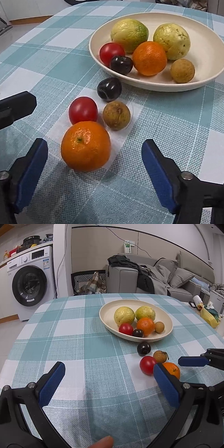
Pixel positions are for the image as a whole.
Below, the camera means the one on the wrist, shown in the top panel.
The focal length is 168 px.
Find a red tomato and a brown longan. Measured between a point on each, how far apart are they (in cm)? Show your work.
Red tomato: pixel (83, 110), depth ≈ 14.7 cm
Brown longan: pixel (117, 115), depth ≈ 14.1 cm
Difference across the image ≈ 2.9 cm
Depth difference = 14.7 − 14.1 = 0.6 cm
Distance = √(difference across the image² + depth difference²) = √(2.9² + 0.6²) = 3.0 cm
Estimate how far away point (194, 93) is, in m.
0.165
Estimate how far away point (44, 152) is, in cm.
10.9
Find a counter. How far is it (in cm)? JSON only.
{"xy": [223, 157], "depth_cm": 11.1}
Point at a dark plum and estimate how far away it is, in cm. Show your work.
Location: (109, 89)
Opposite edges: (98, 95), (121, 83)
Apparent size = √((121 − 98)² + (95 − 83)²) = 26 px
True size ≈ 2.6 cm
Distance = focal length × true size ÷ apparent size = 168 × 2.6 ÷ 26 = 16.8 cm
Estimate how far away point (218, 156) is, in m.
0.113
